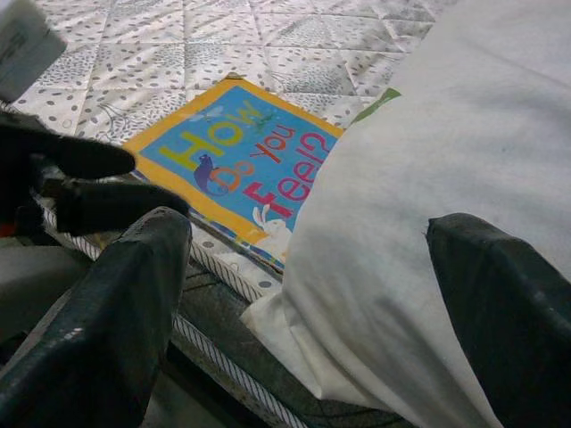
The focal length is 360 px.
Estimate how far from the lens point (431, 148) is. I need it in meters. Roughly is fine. 0.17
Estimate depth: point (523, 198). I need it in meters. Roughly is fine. 0.14
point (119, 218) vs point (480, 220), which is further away point (119, 218)
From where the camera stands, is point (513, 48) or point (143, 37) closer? point (513, 48)
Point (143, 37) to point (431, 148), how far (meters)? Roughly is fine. 0.42
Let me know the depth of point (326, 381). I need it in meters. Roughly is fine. 0.20
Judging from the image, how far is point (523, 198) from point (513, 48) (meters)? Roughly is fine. 0.11
